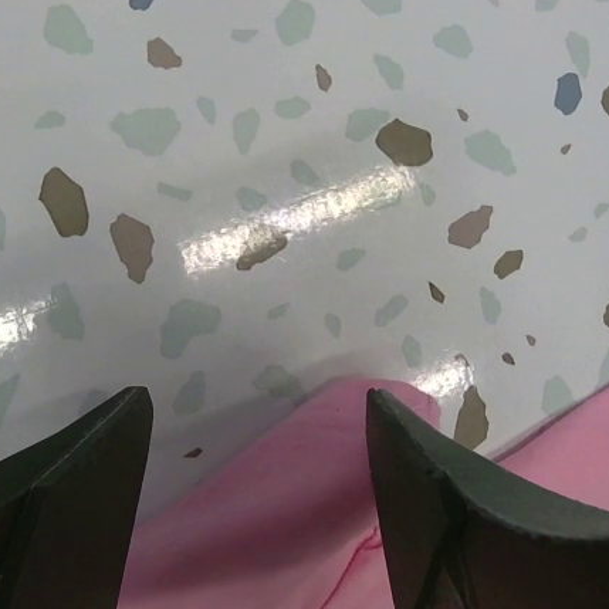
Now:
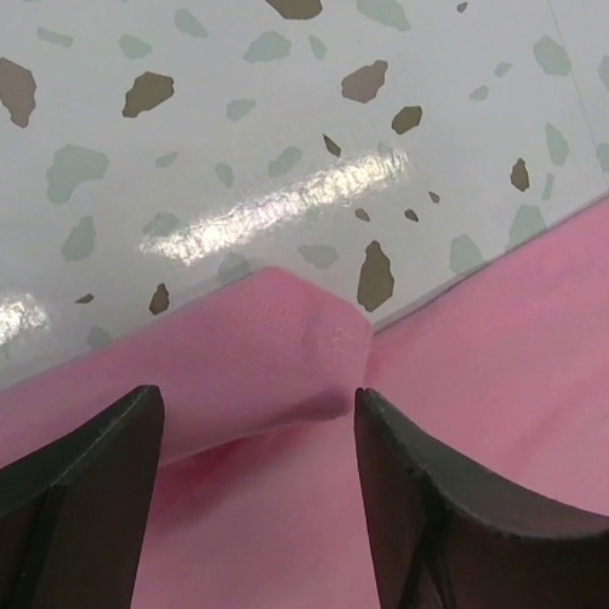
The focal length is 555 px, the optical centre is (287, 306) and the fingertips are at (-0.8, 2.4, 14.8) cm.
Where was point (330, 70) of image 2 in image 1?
[437, 216]
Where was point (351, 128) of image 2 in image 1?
[455, 274]
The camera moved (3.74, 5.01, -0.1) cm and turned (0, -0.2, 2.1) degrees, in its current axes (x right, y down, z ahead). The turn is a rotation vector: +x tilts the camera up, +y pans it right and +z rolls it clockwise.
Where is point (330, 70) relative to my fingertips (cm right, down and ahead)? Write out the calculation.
In image 1: (437, 216)
Lens distortion: small
Corrected for the turn = (437, 216) rotated by (0, 0.2, -2.1) degrees = (436, 210)
Parallax in y = 210 - 70 = 140 px
Pixels from centre = 210 - 306 = -96 px
Depth = (focal length · move down - pixels from centre · move ahead) / parallax = (555 · 5.01 - (-96) · (-0.1)) / 140 = (2780.55 - 9.6) / 140 = 2770.95 / 140 = 19.8 cm
Right of the camera = (x - centre x) · depth / focal length = (330 - 287) · 19.8 / 555 = 1.5 cm
Down from the camera = (y - centre y) · depth / focal length = (70 - 306) · 19.8 / 555 = -8.4 cm
Offset = (right, down, depth) - fingertips = (1.5, -8.4, 19.8) - (-0.8, 2.4, 14.8) = (2.3, -10.8, 5.0) cm
Between the fingers? no
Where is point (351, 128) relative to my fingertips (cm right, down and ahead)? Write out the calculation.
In image 1: (455, 274)
Lens distortion: small
Corrected for the turn = (455, 274) rotated by (0, 0.2, -2.1) degrees = (456, 268)
Parallax in y = 268 - 128 = 140 px
Pixels from centre = 268 - 306 = -38 px
Depth = (focal length · move down - pixels from centre · move ahead) / parallax = (555 · 5.01 - (-38) · (-0.1)) / 140 = (2780.55 - 3.8) / 140 = 2776.75 / 140 = 19.8 cm
Right of the camera = (x - centre x) · depth / focal length = (351 - 287) · 19.8 / 555 = 2.3 cm
Down from the camera = (y - centre y) · depth / focal length = (128 - 306) · 19.8 / 555 = -6.4 cm
Offset = (right, down, depth) - fingertips = (2.3, -6.4, 19.8) - (-0.8, 2.4, 14.8) = (3.1, -8.8, 5.0) cm
Between the fingers? no
